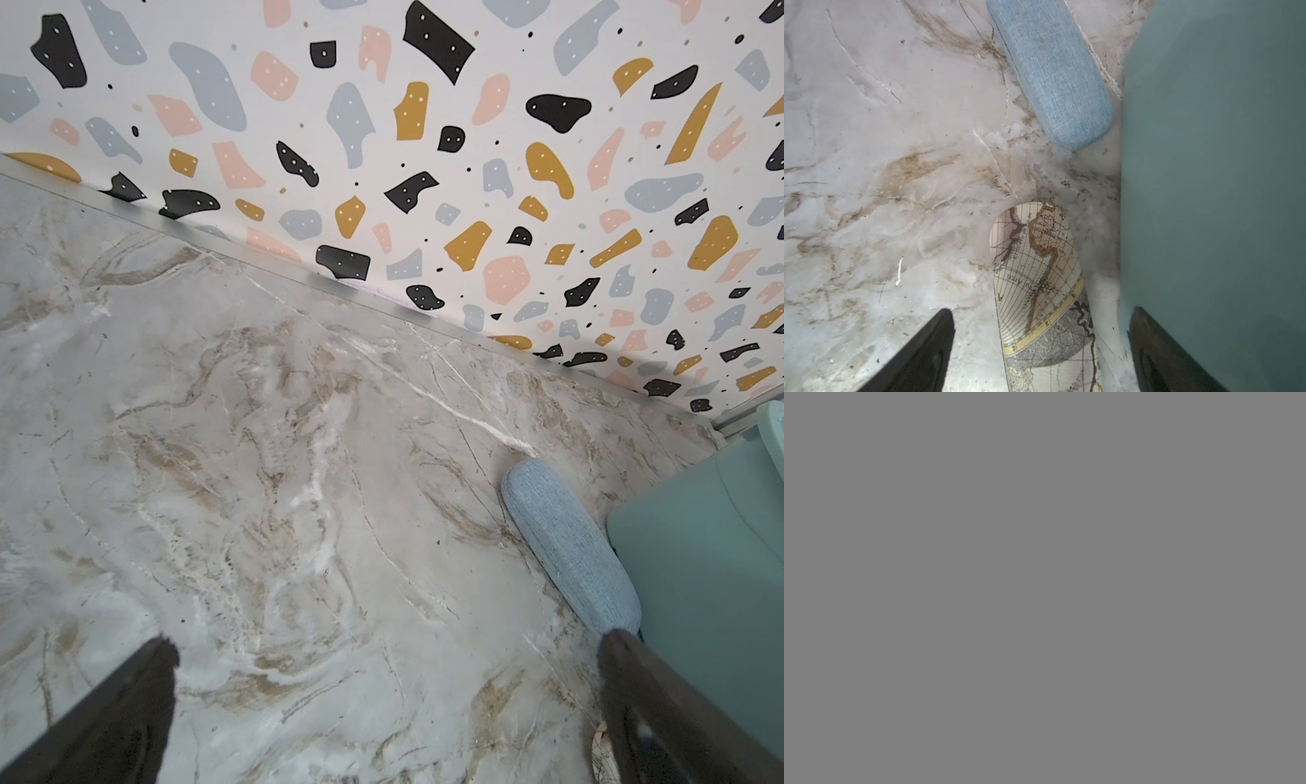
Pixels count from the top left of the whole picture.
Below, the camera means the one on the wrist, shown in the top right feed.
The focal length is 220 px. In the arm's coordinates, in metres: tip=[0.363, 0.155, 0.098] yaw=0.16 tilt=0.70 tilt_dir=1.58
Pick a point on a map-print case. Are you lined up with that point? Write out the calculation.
Map-print case: at (1039, 278)
Where the gripper would land if lowered straight down: (1034, 298)
Gap right in the picture ≈ 0.003 m
Gap up in the picture ≈ 0.011 m
Picture right, in the arm's axes = (cos(yaw), sin(yaw)) = (cos(0.16), sin(0.16)) = (0.987, 0.159)
Picture up, in the arm's axes = (-sin(yaw), cos(yaw)) = (-0.159, 0.987)
Move = gap right × picture right + gap up × picture up = 0.003 × (0.987, 0.159) + 0.011 × (-0.159, 0.987) = (0.001, 0.011) m
New position = tip + move = (0.363, 0.155) + (0.001, 0.011) = (0.364, 0.166) m
Distance to move = √(0.001² + 0.011²) = 0.011 m
Lined up (within 0.02 m)? 0.011 < 0.02, so yes
